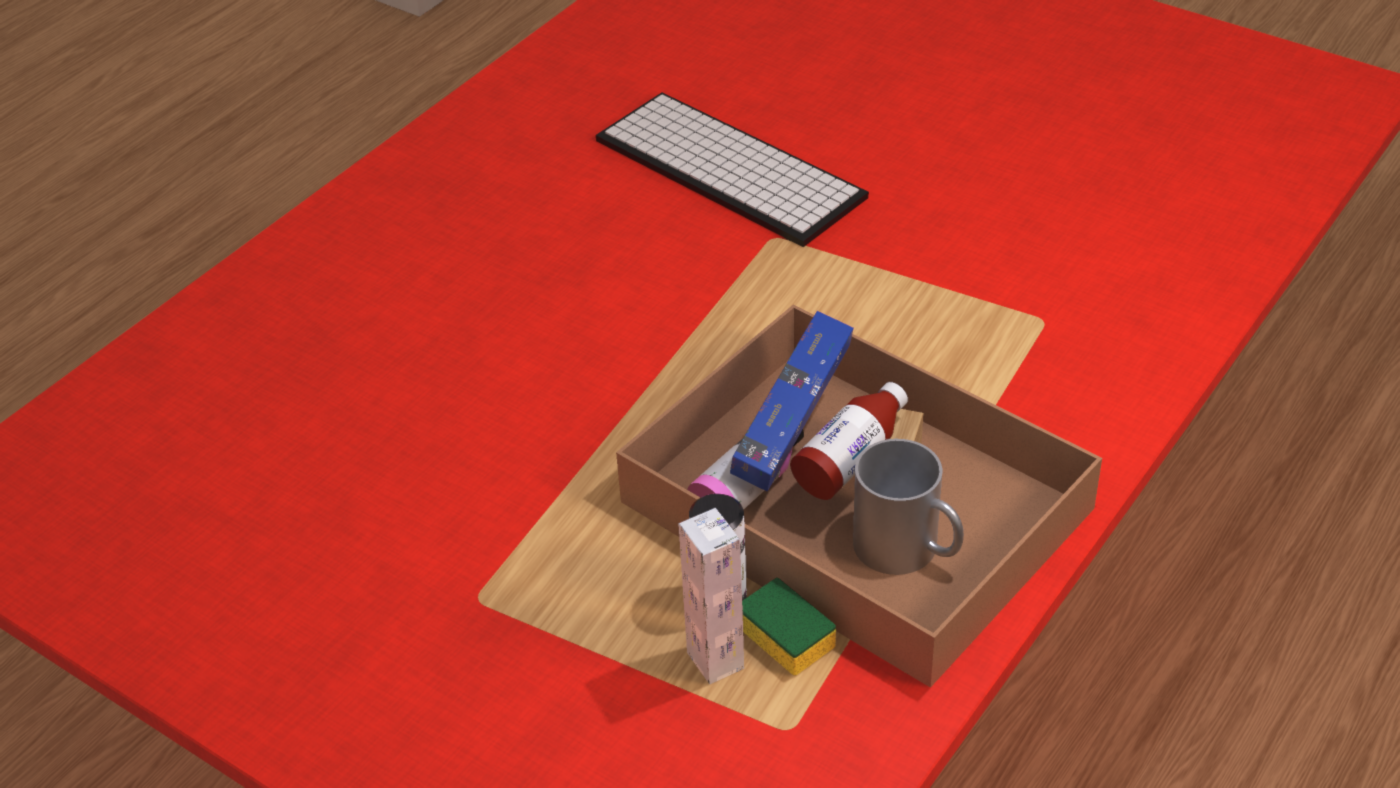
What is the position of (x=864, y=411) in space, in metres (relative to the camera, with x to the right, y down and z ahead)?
(0.169, 0.018, 1.892)

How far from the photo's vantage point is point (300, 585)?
189.4 centimetres

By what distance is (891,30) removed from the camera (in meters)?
2.625

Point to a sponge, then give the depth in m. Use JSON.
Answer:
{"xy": [787, 626], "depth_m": 1.786}

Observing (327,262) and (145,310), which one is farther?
(145,310)

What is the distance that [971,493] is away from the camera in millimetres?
1949

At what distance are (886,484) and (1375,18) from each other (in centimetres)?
254.2

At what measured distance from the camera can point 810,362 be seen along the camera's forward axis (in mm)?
1929

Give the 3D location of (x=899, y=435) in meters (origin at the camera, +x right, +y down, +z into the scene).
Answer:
(0.211, 0.044, 1.944)

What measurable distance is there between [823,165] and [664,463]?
58.3 cm

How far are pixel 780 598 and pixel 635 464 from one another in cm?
21.4

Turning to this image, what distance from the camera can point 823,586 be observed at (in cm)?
179.3

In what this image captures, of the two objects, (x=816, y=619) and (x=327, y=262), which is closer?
(x=816, y=619)

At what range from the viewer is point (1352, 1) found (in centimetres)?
397.6

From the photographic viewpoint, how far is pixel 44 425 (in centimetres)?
208.5

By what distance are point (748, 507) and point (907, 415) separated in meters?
0.197

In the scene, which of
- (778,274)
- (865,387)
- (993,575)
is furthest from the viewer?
(778,274)

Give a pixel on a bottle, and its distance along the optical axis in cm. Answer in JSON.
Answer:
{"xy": [846, 441], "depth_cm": 186.9}

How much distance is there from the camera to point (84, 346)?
3.293 meters
